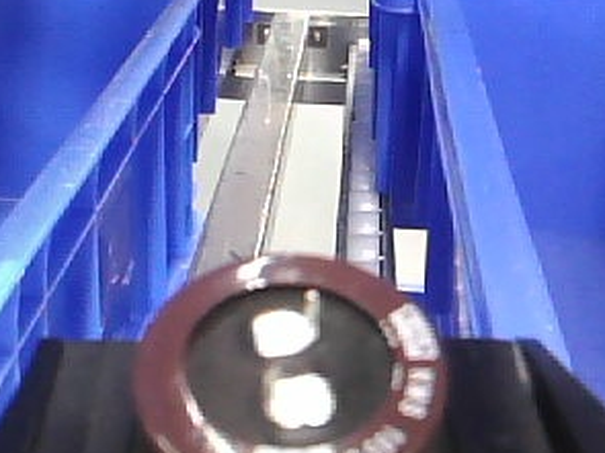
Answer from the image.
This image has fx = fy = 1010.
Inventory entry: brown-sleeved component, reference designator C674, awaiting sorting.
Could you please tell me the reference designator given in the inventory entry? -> C674
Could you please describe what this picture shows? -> A dark object with a brownish-red rim and pale markings is held between black gripper fingers, with blue plastic bins on both sides and metal rails running between them.
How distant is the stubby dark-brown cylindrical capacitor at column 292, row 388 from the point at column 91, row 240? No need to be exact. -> approx. 11 inches
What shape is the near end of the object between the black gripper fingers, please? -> Round, like a disc.
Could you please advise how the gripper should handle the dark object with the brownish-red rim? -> Please hold it firmly but gently by its sides so that it isn't dented or dropped.
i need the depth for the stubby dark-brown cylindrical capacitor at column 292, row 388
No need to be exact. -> approx. 4 inches
